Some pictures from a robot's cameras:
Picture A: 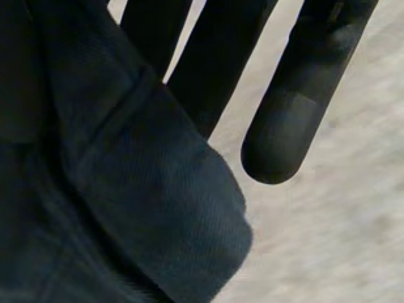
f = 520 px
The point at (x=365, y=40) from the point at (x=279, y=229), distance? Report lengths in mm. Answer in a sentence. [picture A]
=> The 3D distance between the point at (x=365, y=40) and the point at (x=279, y=229) comes to 247 mm.
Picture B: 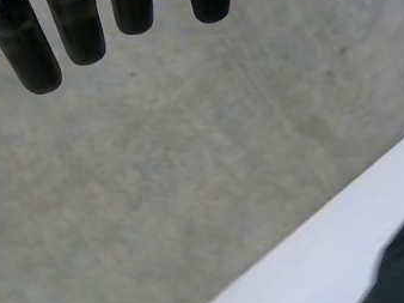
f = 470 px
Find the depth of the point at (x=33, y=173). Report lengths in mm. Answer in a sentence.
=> From the look of it, the point at (x=33, y=173) is 601 mm from the camera.
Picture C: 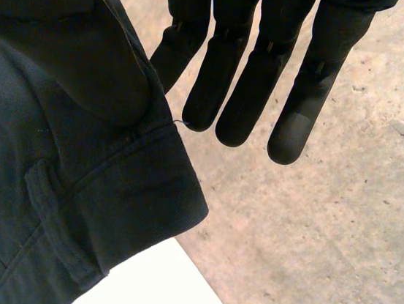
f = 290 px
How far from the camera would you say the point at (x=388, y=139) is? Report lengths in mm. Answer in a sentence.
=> The depth of the point at (x=388, y=139) is 612 mm.
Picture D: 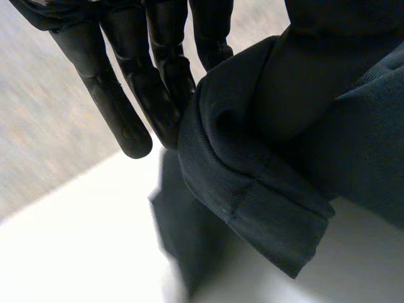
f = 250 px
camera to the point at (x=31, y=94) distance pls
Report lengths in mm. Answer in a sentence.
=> From the viewpoint of this photo, the point at (x=31, y=94) is 527 mm away.
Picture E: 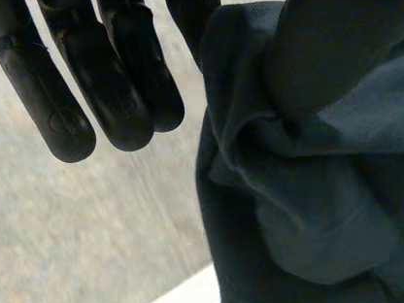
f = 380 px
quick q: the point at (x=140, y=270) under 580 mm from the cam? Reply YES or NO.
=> NO
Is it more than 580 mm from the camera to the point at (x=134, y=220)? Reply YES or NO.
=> YES
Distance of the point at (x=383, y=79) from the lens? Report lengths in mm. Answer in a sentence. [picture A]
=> From the look of it, the point at (x=383, y=79) is 642 mm from the camera.
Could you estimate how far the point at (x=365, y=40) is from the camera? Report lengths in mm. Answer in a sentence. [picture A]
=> The camera is separated from the point at (x=365, y=40) by 658 mm.
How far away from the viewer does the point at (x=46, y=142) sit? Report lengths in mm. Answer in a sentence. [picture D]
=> In camera coordinates, the point at (x=46, y=142) has a depth of 560 mm.
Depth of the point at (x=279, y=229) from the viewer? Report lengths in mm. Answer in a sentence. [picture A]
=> The camera is separated from the point at (x=279, y=229) by 641 mm.
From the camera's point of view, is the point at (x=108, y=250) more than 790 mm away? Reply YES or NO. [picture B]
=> NO
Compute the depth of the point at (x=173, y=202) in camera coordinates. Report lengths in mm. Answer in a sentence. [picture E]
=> The distance between the camera and the point at (x=173, y=202) comes out to 767 mm.
